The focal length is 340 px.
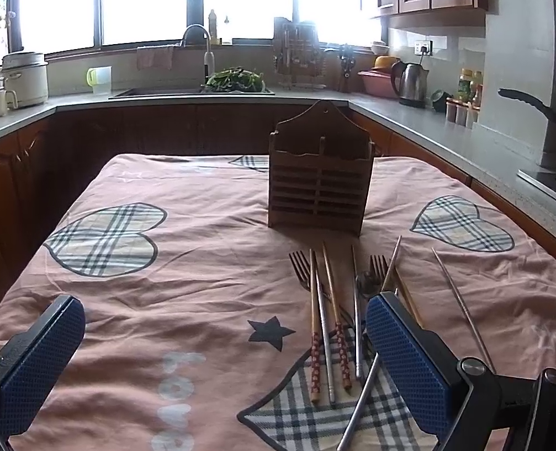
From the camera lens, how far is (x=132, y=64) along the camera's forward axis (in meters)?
1.762

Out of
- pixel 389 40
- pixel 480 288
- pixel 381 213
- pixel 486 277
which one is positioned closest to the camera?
pixel 480 288

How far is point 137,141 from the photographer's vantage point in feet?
4.845

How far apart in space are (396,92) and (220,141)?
3.133 feet

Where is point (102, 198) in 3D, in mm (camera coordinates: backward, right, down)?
(-545, -309, -45)

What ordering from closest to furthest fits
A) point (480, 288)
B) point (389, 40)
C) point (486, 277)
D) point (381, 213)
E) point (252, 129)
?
point (480, 288) → point (486, 277) → point (381, 213) → point (252, 129) → point (389, 40)

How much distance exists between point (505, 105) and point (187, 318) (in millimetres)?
1143

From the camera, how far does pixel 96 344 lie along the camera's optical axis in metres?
0.272

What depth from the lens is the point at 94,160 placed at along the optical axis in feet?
4.859

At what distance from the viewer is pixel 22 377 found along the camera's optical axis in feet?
0.198

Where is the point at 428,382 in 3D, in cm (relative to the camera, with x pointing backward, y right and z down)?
(-7.4, 3.9, 4.0)

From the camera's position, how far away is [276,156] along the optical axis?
46.4 centimetres

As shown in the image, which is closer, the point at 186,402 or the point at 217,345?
the point at 186,402

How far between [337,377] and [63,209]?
66.59 inches

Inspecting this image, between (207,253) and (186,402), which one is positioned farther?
(207,253)

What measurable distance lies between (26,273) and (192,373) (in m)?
0.254

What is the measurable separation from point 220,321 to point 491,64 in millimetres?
1200

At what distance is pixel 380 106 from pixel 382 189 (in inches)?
38.57

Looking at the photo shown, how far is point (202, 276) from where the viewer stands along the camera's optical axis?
1.261ft

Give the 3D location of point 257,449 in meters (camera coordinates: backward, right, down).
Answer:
(-0.210, -0.008, 0.164)

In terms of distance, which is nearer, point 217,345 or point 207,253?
point 217,345

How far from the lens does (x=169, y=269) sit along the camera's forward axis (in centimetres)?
39.2

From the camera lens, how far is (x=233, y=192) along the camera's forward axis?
1.993 ft
